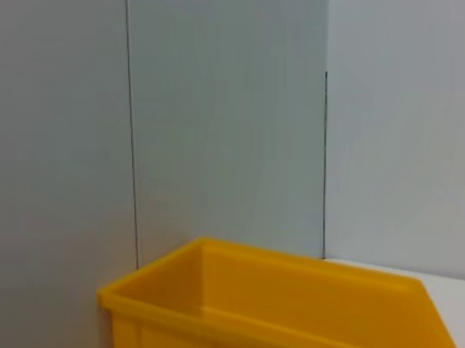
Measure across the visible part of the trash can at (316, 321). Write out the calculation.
Actual span ≈ 22.9 cm
Endpoints: (110, 321), (442, 321)
Apparent span = 442 - 110 = 332 px
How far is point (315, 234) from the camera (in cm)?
82.9
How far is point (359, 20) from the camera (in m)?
0.769
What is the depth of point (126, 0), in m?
0.460
